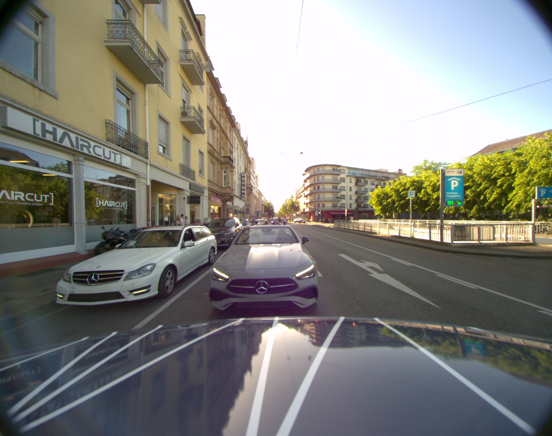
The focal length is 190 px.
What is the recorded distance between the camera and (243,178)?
36104 millimetres

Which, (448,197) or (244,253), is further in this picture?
(448,197)

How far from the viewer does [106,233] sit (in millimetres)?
7976

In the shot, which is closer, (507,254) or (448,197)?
(507,254)

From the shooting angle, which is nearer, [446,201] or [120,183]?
[446,201]

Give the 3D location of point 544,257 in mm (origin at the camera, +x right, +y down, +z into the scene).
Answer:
(10216, 1403, 7400)

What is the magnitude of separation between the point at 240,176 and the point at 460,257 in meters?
33.0

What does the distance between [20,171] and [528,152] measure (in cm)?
2866

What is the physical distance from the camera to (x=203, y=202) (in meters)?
18.0

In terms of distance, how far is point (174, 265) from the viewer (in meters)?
4.35

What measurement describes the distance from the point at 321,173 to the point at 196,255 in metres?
59.2

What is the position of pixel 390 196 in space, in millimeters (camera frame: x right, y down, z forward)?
(18099, -3805, 30951)

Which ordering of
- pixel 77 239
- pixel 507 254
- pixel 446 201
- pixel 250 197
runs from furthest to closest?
1. pixel 250 197
2. pixel 446 201
3. pixel 507 254
4. pixel 77 239

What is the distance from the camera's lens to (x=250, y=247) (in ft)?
17.8

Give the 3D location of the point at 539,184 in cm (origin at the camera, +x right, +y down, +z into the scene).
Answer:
(1924, -258, 1420)

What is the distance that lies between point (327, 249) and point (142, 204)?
9644 mm

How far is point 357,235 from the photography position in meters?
17.5

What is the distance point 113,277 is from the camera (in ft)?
11.0

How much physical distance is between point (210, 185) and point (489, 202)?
26.5m

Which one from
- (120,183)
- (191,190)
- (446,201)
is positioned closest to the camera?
(446,201)

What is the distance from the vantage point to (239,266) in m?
3.30

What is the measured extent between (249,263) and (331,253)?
6.13m

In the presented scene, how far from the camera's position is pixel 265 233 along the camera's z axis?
477 centimetres
